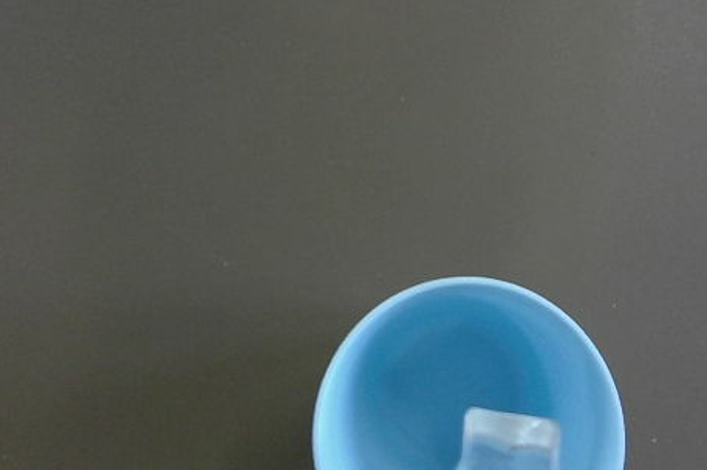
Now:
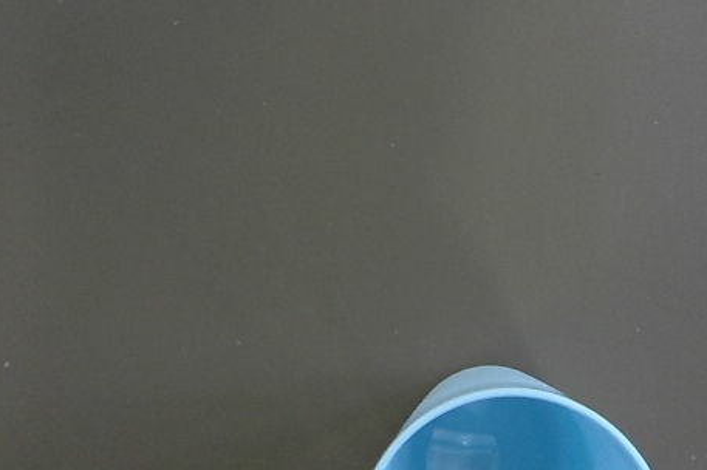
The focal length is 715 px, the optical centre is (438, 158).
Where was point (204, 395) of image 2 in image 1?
[180, 307]
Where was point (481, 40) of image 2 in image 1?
[497, 14]
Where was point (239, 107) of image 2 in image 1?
[261, 41]
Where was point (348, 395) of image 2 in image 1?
[321, 327]
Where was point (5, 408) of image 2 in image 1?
out of view
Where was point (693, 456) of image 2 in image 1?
[653, 439]
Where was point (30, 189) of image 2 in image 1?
[49, 88]
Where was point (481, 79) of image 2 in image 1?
[492, 49]
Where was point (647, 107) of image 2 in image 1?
[645, 97]
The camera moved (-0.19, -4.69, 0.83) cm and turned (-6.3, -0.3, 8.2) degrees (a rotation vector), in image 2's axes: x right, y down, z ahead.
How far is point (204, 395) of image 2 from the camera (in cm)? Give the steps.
In image 1: (180, 307)
Lens distortion: small
Corrected for the turn = (180, 307) rotated by (6.3, 0.3, -8.2) degrees = (207, 261)
Parallax in y = 261 - 395 = -134 px
Pixels from centre = 261 - 158 = 103 px
Depth = (focal length * move down - pixels from centre * move ahead) / parallax = (715 * (-4.69) - 103 * 0.83) / (-134) = (-3353.35 - 85.49) / (-134) = -3438.84 / (-134) = 25.7 cm
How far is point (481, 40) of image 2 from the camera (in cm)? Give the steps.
In image 1: (497, 14)
Lens distortion: small
Corrected for the turn = (497, 14) rotated by (6.3, 0.3, -8.2) degrees = (475, -77)
Parallax in y = -77 - 40 = -117 px
Pixels from centre = -77 - 158 = -235 px
Depth = (focal length * move down - pixels from centre * move ahead) / parallax = (715 * (-4.69) - (-235) * 0.83) / (-117) = (-3353.35 - (-195.05)) / (-117) = -3158.3 / (-117) = 27.0 cm
